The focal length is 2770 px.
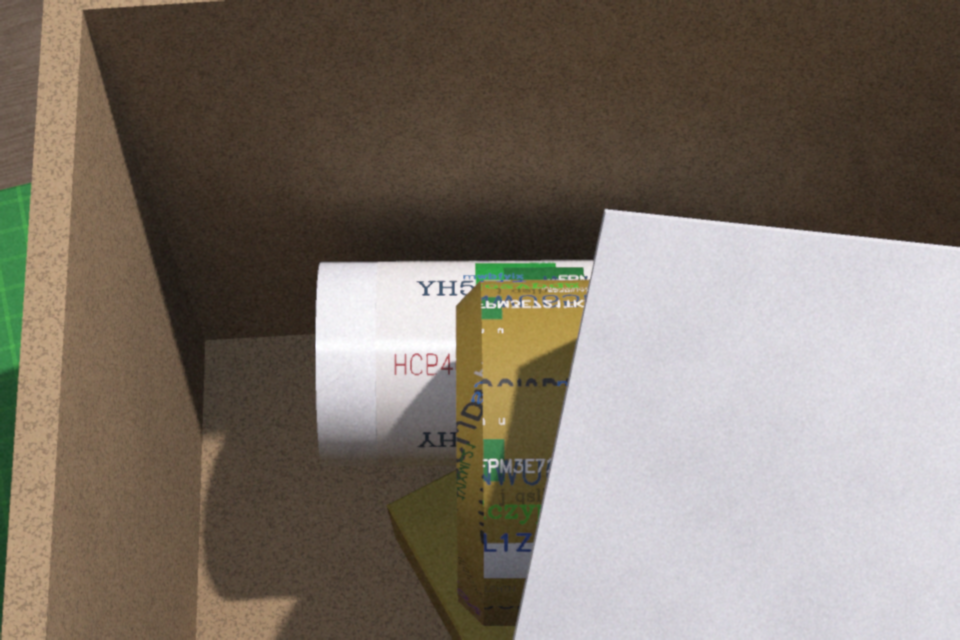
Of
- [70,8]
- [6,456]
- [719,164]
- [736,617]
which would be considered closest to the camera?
[736,617]

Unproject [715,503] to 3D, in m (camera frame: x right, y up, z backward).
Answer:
(0.048, -0.037, -0.561)

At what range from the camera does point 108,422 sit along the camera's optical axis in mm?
652

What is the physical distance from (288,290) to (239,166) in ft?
0.219

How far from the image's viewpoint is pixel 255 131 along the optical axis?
2.291 ft

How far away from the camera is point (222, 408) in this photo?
786mm

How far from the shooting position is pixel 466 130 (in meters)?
0.700

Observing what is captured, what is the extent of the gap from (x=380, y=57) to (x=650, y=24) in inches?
2.59

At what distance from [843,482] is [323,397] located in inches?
7.31

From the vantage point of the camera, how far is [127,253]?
0.688 metres

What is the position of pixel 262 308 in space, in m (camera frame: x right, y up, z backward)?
(-0.061, 0.003, -0.780)

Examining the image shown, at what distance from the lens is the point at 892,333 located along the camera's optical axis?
1.818ft

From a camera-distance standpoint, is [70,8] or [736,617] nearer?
[736,617]

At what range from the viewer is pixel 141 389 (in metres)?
0.696

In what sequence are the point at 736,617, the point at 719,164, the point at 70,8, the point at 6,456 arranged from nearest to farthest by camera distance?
the point at 736,617, the point at 70,8, the point at 719,164, the point at 6,456

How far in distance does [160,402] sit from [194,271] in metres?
0.053

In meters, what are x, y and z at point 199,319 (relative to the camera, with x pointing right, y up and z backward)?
(-0.079, 0.000, -0.785)

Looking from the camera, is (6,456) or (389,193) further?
(6,456)

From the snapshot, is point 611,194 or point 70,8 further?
point 611,194

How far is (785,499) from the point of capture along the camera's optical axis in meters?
0.555

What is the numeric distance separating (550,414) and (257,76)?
0.396 ft

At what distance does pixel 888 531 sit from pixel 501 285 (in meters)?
0.138

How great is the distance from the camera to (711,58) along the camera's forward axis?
0.673 m
